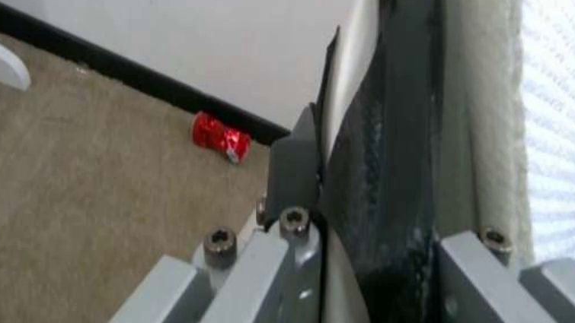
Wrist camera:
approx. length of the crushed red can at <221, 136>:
13 centimetres
